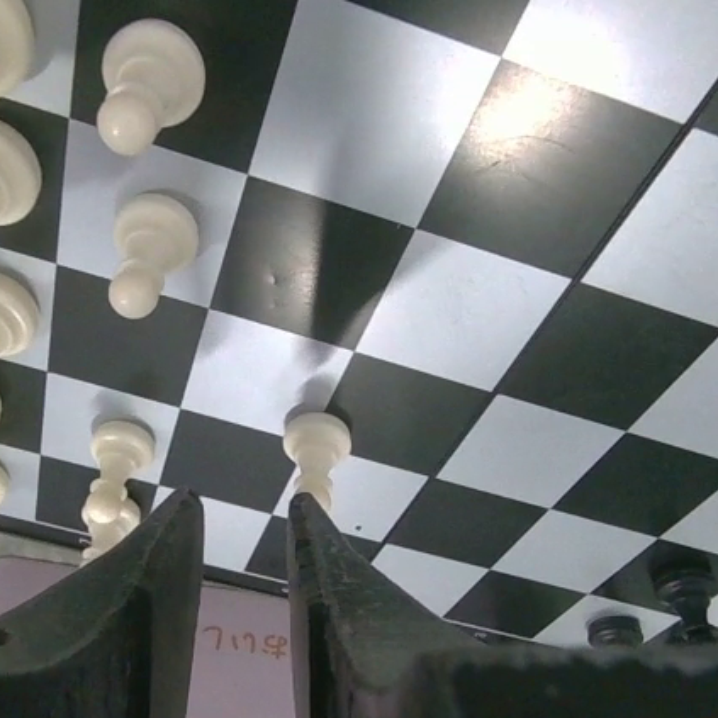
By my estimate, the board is thirteen centimetres from the camera.
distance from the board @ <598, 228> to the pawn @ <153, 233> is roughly eight centimetres
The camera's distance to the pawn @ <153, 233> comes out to thirteen centimetres.
